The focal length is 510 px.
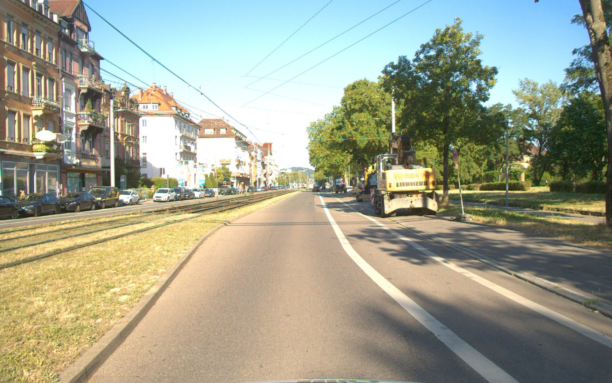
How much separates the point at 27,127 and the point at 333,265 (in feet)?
130

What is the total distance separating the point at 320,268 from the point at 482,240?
6.80m

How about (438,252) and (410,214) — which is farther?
(410,214)

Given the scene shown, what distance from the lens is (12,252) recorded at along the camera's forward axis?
11.6 meters

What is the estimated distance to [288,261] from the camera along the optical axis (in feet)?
36.1

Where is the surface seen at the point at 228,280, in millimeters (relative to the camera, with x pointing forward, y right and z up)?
(8726, -1401, -1479)

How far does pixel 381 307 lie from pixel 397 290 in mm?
1386

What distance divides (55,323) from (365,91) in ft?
184

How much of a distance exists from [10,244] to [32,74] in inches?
1341

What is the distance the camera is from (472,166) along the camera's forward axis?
76.3 metres

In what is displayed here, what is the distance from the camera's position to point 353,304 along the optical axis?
6.92 metres

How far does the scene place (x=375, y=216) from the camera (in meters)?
28.5

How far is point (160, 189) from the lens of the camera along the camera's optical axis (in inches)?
3029

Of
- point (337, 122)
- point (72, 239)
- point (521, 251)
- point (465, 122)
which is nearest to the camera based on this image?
point (521, 251)

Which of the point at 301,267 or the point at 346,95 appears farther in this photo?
the point at 346,95

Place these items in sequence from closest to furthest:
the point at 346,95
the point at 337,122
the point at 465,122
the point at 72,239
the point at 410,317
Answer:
the point at 410,317 → the point at 72,239 → the point at 465,122 → the point at 346,95 → the point at 337,122

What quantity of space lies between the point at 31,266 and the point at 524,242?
38.2ft

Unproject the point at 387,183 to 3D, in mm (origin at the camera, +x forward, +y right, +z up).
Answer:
(25617, 3815, 211)

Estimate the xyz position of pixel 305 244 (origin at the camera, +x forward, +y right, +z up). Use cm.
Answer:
(1427, -16, -149)

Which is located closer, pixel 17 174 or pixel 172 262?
pixel 172 262

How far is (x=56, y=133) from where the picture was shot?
152 feet

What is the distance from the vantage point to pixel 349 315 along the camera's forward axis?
20.7 feet

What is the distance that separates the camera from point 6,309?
19.6 feet
